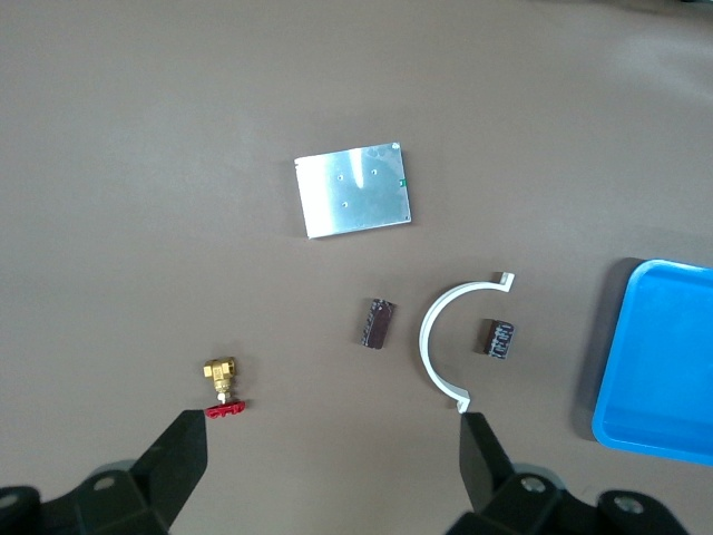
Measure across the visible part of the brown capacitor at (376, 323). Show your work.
Physical size ≈ 6.5 cm
Opposite edges: (370, 347), (384, 300)
Size in pixels = sqrt((384 - 370)^2 + (347 - 300)^2) = 49 px
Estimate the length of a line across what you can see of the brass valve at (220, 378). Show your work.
Physical size ≈ 6.0 cm
Opposite edges: (218, 358), (224, 403)
Size in pixels = sqrt((224 - 218)^2 + (403 - 358)^2) = 45 px
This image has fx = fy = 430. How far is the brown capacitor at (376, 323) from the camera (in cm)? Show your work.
Distance from the camera = focal length * physical size / size in pixels = 430 * 6.5 / 49 = 57.0 cm
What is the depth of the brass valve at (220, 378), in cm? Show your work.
Distance from the camera = focal length * physical size / size in pixels = 430 * 6.0 / 45 = 57.3 cm
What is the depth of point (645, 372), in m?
0.605
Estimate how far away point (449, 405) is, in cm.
60.5
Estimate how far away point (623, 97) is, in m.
0.565
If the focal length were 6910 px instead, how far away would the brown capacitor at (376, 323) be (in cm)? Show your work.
Distance from the camera = focal length * physical size / size in pixels = 6910 * 6.5 / 49 = 916.6 cm
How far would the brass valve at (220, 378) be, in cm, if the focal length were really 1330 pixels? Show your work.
Distance from the camera = focal length * physical size / size in pixels = 1330 * 6.0 / 45 = 177.3 cm
